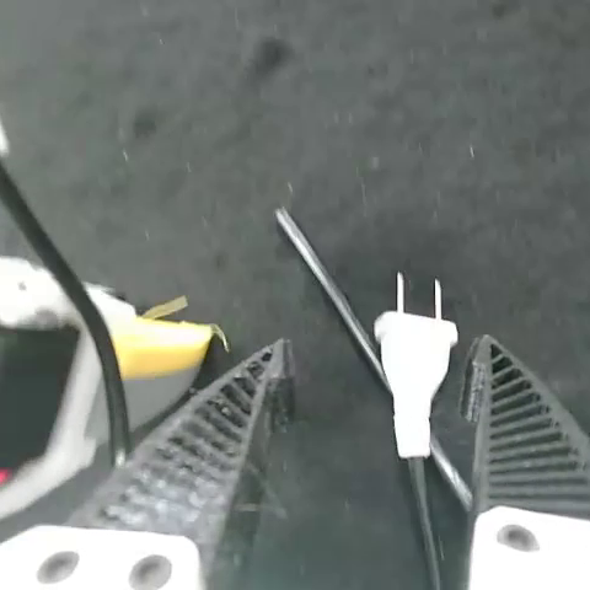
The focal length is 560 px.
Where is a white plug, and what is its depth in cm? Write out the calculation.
Pixel: (416, 343)
Edges: (384, 370), (448, 358)
Apparent size = sqrt((448 - 384)^2 + (370 - 358)^2) = 65 px
True size: about 2.0 cm
Distance from the camera = focal length * true size / apparent size = 560 * 2.0 / 65 = 17.2 cm
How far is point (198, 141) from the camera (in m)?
0.221
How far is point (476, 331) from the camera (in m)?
0.176
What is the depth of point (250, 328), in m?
0.191
